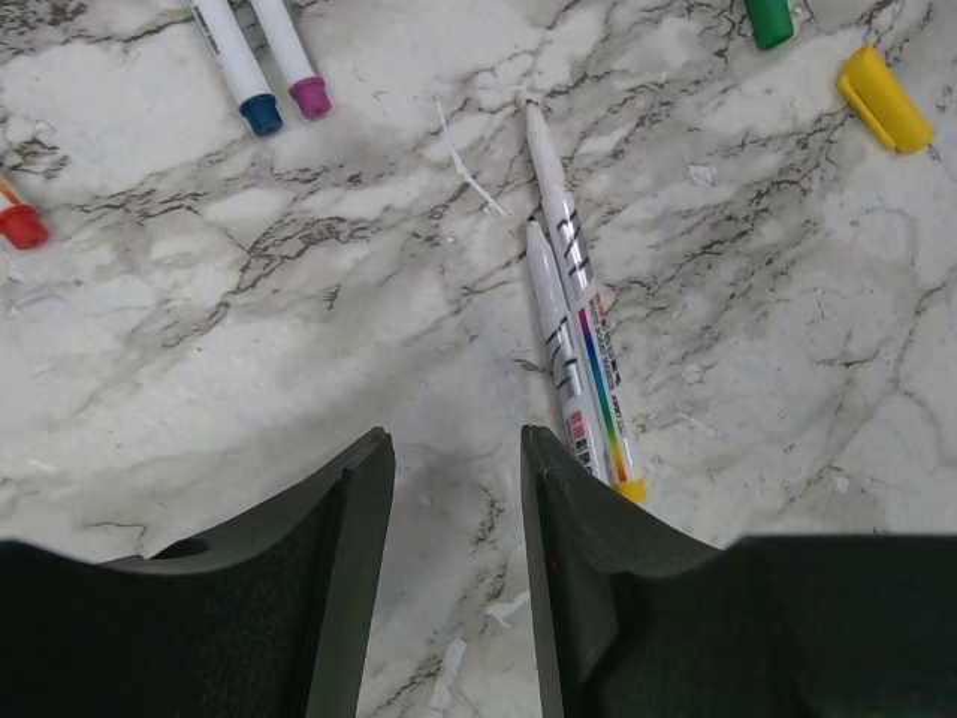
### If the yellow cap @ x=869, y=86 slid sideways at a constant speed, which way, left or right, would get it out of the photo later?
Left.

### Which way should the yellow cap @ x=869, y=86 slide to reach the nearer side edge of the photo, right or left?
Right.

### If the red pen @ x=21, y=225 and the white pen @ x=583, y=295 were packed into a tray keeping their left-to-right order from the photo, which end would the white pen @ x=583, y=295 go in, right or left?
Right.

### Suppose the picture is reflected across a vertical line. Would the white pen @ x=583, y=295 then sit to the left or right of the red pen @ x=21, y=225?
Left.

